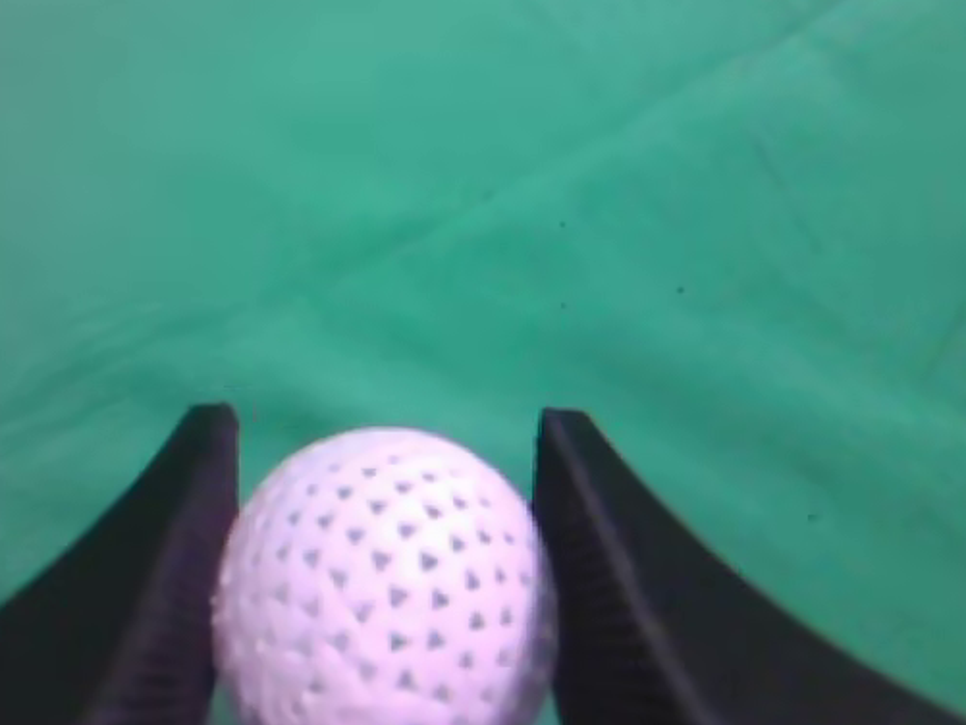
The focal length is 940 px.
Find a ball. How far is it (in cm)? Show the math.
Position in the image: (386, 596)
Endpoints: (218, 579), (550, 579)
Apparent size = 550 - 218 = 332 px
True size ~ 3.4 cm
Depth = focal length * true size / apparent size = 940 * 3.4 / 332 = 9.6 cm
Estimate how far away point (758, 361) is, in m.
0.204
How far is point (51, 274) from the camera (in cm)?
20.6
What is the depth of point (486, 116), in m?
0.205
